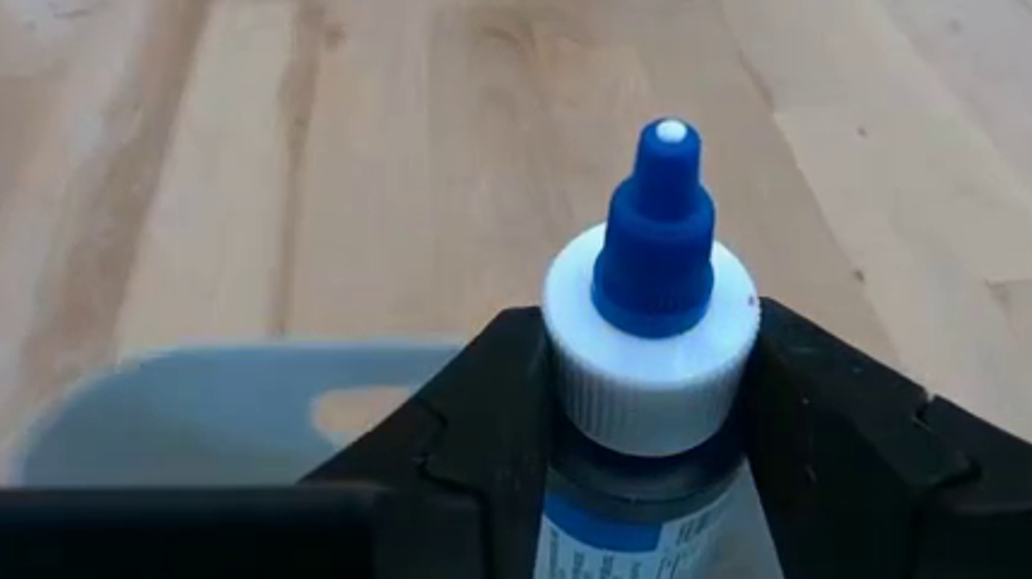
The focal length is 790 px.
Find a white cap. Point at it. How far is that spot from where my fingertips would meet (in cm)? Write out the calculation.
Where the fingertips would meet: at (644, 332), depth ≈ 10.9 cm
White cap: at (647, 387), depth ≈ 8.8 cm
Ahead = object depth - fingertip depth = 8.8 - 10.9 = -2.1 cm
Right of the fingertips ≈ -0.2 cm
Down from the fingertips ≈ 0.2 cm
Total distance = √(ahead² + right² + down²) = √((-2.1)² + (-0.2)² + 0.2²) = 2.1 cm
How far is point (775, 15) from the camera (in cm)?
38.9
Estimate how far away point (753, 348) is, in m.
0.09
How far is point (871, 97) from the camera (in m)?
0.35
